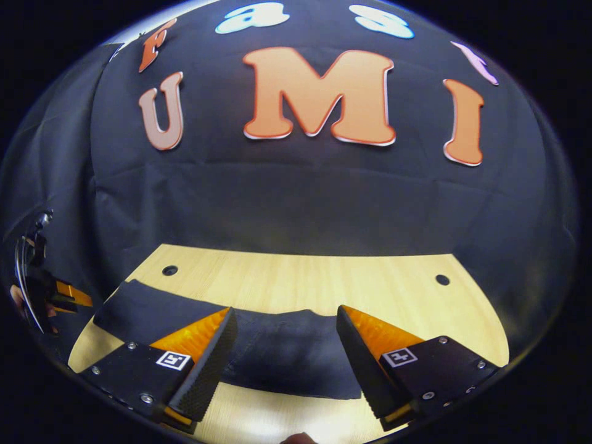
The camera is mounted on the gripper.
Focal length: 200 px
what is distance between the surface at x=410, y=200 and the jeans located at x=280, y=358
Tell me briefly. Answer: Best guess: 54.6 cm.
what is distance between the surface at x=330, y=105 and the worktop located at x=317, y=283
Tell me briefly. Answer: Best guess: 51.6 cm.
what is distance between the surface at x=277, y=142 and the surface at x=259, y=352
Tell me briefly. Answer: Best guess: 52.6 cm.
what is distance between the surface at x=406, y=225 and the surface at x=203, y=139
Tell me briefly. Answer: Best guess: 66.8 cm.
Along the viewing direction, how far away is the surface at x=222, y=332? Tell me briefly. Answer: It's roughly 10.6 cm from the lens.
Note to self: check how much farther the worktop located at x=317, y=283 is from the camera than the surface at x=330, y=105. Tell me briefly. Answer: Roughly 12.6 cm farther from the camera.
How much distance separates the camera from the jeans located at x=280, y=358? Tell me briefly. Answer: It's about 27.4 cm away.
